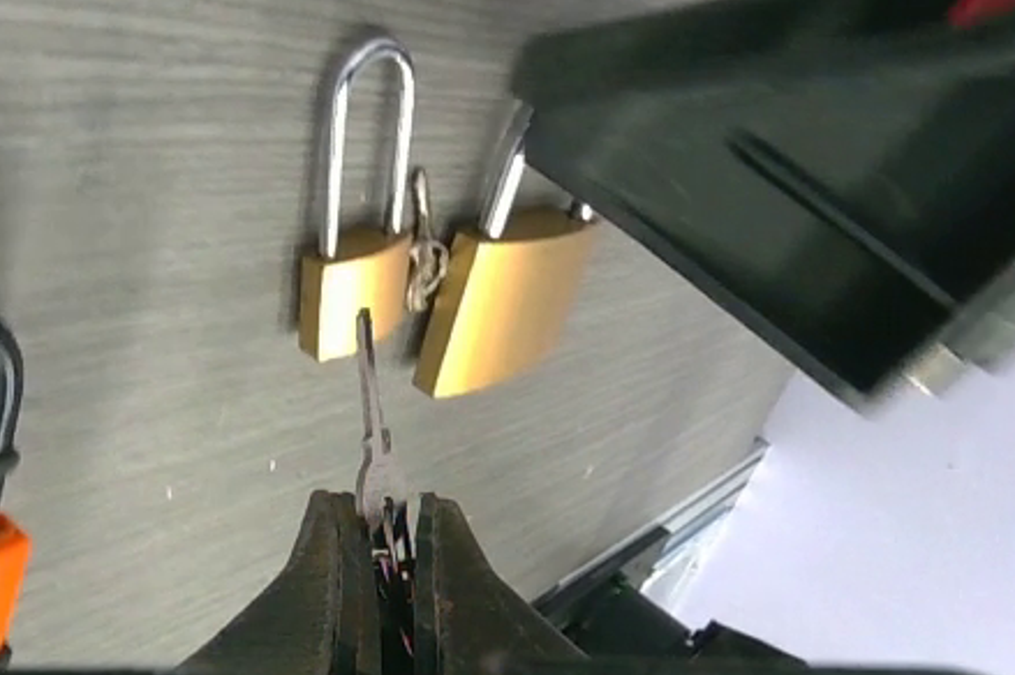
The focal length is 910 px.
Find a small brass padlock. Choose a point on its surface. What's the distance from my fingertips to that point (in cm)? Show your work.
Where the fingertips would meet: at (393, 511), depth ≈ 14.9 cm
Small brass padlock: at (357, 269), depth ≈ 21.0 cm
Ahead = object depth - fingertip depth = 21.0 - 14.9 = 6.1 cm
Right of the fingertips ≈ -1.0 cm
Down from the fingertips ≈ -4.8 cm
Total distance = √(ahead² + right² + down²) = √(6.1² + (-1.0)² + (-4.8)²) = 7.8 cm
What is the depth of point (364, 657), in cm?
8.9
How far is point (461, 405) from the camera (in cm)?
31.6
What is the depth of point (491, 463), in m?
0.364
